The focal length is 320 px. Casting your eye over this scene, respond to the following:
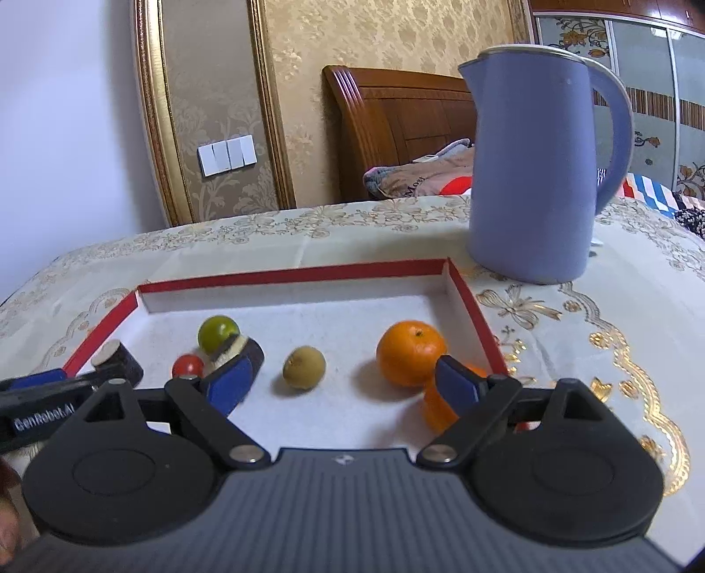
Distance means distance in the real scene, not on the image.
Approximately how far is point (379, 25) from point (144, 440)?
157.1 centimetres

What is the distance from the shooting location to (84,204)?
28.11 inches

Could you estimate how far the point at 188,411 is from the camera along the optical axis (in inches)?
2.74

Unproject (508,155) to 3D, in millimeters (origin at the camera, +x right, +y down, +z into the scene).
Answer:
(157, -117, 267)

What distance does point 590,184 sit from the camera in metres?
0.248

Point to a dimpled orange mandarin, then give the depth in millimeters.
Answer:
(411,352), 189 millimeters

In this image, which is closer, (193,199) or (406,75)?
(193,199)

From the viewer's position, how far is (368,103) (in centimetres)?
110.5

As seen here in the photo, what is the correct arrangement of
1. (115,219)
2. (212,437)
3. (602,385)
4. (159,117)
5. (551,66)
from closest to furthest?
(212,437), (602,385), (551,66), (159,117), (115,219)

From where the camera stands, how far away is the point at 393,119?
46.73 inches

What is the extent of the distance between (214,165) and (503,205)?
0.824 meters

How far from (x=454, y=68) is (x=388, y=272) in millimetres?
1790

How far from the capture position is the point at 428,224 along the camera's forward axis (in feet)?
1.469

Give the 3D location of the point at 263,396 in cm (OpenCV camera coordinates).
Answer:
(-5.4, 7.9, 20.9)

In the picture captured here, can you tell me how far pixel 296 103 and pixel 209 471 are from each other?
3.828 ft

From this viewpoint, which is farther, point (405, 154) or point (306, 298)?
point (405, 154)

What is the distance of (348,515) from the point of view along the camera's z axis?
0.042m

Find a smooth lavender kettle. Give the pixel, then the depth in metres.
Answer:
[529, 176], 0.259 metres

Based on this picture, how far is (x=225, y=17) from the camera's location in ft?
2.337
